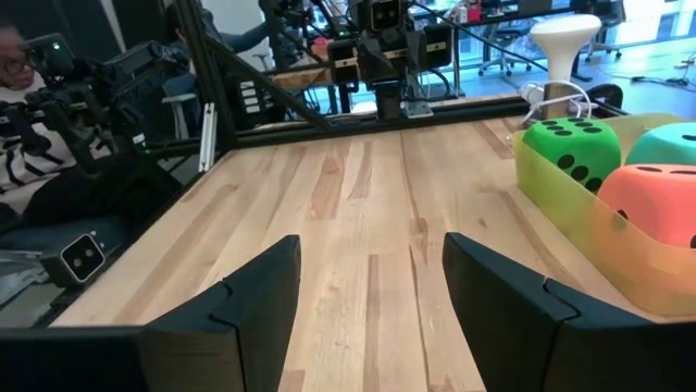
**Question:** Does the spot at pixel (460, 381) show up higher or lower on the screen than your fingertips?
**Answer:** Lower

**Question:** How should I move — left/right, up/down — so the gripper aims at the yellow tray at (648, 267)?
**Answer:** Right by 20.0 cm / down by 7.7 cm

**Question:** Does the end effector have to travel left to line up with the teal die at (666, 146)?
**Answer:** Nope

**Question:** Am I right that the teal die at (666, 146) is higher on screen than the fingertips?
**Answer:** Yep

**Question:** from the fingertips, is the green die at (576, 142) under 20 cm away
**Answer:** Nope

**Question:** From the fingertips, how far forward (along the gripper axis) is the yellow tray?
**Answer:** About 11.7 cm

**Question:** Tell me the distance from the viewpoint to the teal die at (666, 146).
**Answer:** About 32.6 cm

